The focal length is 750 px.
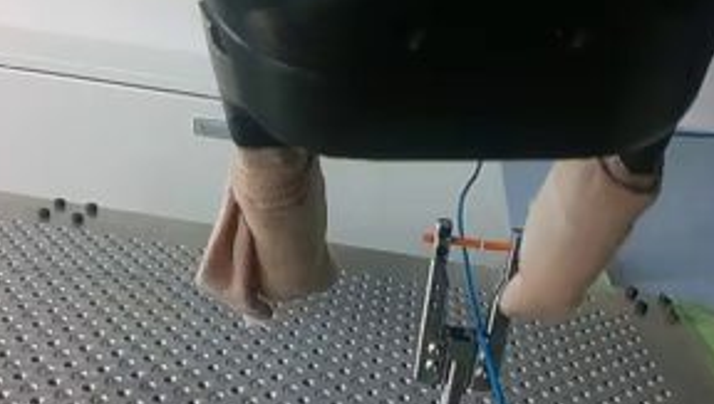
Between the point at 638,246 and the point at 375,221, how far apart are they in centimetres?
35.8

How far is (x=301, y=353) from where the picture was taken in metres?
0.50

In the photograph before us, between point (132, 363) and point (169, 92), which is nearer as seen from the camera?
point (132, 363)

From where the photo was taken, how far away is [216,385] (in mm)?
452

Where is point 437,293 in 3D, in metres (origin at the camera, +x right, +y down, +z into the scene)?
(0.030, 0.034, 0.276)

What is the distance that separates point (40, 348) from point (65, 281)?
0.320 feet

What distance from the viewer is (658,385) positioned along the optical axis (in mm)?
520

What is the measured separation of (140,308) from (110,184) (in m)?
0.63

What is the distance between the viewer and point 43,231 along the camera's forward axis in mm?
639

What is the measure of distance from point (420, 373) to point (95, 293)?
1.112ft

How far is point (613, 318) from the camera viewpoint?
623mm

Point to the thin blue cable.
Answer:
(497, 387)

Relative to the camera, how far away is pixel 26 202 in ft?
2.29

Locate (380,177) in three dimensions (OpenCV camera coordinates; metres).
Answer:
(0.032, -0.033, 1.014)

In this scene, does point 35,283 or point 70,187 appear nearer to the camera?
point 35,283

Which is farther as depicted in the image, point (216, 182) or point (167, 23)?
point (167, 23)

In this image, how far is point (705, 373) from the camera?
21.62 inches

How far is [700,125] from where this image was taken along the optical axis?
1.28 meters
